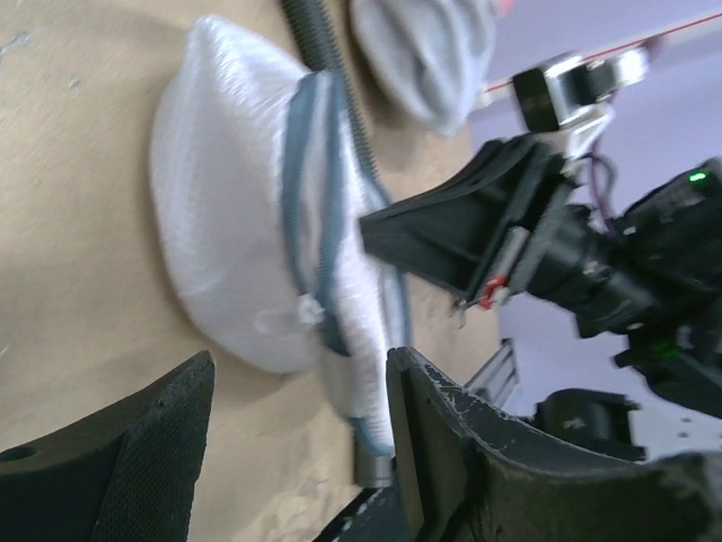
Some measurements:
**Question:** What is the distance between the camera and the spot at pixel <688, 38> (cm)?
**Answer:** 62.8

**Question:** the depth at the spot at pixel <94, 66> (cm)?
**Answer:** 18.2

**Question:** Estimate the distance that separates the spot at pixel <688, 38> and the spot at pixel <528, 108>. (in cm)
**Answer:** 48.1

